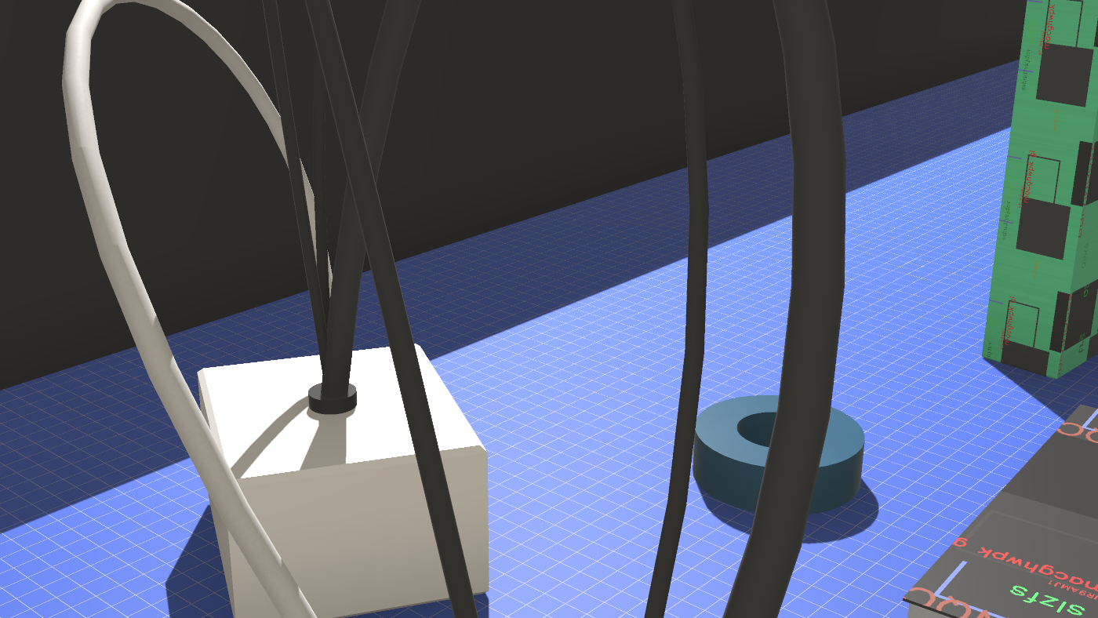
<question>Estimate the camera's range to the spot at column 1041, row 522. (Unit: cm)</question>
<answer>About 46.4 cm</answer>
<question>Which of the spot at column 914, row 128 and the spot at column 398, row 107 is at the greater distance from the camera?</question>
<answer>The spot at column 914, row 128</answer>
<question>Is the spot at column 754, row 502 out past 40 cm from the camera? (yes/no)</question>
<answer>Yes</answer>
<question>Does the spot at column 219, row 489 fall at a range of less than 30 cm from the camera? (yes/no)</question>
<answer>Yes</answer>
<question>What distance is the spot at column 239, row 450 from the camera at? (Unit: cm)</question>
<answer>About 42.9 cm</answer>
<question>Estimate the camera's range to the spot at column 358, row 365. (Unit: cm)</question>
<answer>About 49.3 cm</answer>
